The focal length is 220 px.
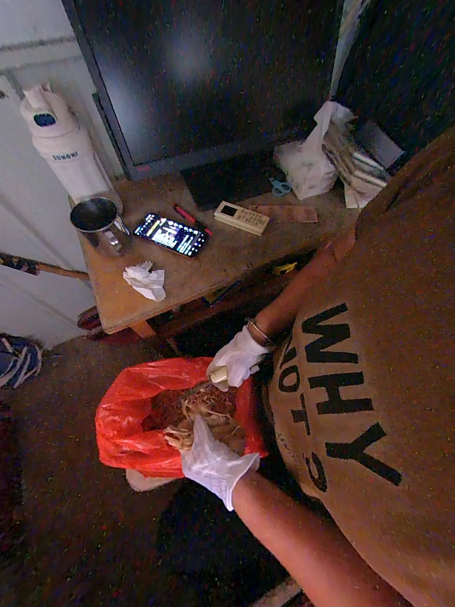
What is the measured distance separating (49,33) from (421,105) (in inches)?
28.41

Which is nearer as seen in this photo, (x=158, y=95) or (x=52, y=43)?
(x=158, y=95)

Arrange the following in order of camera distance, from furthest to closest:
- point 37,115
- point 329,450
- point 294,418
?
point 37,115, point 294,418, point 329,450

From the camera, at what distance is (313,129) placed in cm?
46.9

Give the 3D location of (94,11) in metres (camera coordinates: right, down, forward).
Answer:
(-0.149, -0.326, 0.250)

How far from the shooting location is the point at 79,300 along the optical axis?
0.93m

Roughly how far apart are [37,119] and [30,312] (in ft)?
2.58

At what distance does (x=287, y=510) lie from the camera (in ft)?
0.94

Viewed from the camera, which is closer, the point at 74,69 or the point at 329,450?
the point at 329,450

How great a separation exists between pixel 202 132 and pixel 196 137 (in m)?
0.02

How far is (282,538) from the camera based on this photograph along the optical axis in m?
0.27

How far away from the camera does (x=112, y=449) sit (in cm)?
41.0

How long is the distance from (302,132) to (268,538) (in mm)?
683

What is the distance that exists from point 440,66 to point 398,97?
0.06 m

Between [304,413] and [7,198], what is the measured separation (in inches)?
31.91

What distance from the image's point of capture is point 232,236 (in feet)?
1.67

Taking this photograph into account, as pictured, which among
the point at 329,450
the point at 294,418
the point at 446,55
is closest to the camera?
the point at 329,450

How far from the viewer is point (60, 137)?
0.36 meters

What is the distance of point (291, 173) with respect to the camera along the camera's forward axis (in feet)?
1.76

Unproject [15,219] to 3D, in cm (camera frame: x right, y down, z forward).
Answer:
(-57.2, -22.7, 60.7)

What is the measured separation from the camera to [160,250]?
48.5cm

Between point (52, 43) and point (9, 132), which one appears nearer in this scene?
point (52, 43)

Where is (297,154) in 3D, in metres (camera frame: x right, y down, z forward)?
(0.160, -0.342, 0.514)
